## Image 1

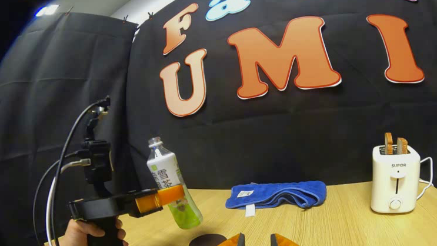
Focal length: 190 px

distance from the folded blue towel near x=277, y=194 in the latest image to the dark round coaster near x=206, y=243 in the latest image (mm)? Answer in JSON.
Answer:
{"answer_mm": 279}
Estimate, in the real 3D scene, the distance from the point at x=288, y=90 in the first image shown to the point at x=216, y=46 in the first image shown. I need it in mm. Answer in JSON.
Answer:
{"answer_mm": 388}
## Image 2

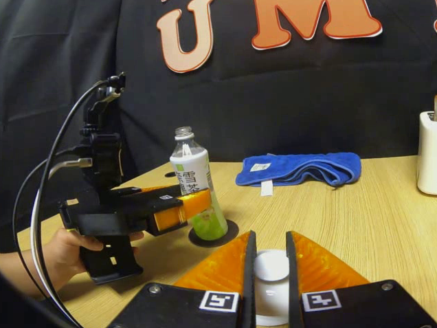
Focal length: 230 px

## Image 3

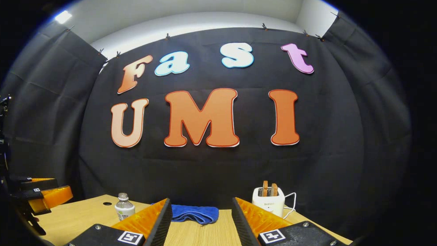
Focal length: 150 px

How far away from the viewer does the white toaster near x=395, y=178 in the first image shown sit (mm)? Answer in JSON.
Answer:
{"answer_mm": 246}
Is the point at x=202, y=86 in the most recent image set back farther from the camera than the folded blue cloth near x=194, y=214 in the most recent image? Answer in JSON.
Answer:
{"answer": true}
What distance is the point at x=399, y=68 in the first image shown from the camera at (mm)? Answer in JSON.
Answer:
{"answer_mm": 350}
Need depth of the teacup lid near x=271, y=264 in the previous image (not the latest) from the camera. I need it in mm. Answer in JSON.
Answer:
{"answer_mm": 119}
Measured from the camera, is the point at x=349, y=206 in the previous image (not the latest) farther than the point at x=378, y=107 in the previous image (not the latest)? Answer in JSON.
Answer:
{"answer": false}
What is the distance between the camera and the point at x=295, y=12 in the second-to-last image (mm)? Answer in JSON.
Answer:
{"answer_mm": 435}
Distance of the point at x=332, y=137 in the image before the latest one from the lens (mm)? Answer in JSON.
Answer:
{"answer_mm": 551}
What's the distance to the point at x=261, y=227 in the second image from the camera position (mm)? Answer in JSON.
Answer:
{"answer_mm": 384}
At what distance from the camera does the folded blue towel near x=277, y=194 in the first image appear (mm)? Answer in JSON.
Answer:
{"answer_mm": 517}
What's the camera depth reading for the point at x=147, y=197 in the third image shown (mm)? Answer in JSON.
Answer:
{"answer_mm": 608}
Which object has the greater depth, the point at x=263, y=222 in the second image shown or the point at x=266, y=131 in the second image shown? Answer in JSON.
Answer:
{"answer": "point at x=266, y=131 in the second image shown"}
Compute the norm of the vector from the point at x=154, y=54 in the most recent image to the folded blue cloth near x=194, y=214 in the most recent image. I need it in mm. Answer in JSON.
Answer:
{"answer_mm": 1208}
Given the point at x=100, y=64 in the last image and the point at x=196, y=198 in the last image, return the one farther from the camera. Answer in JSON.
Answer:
{"answer": "point at x=100, y=64 in the last image"}
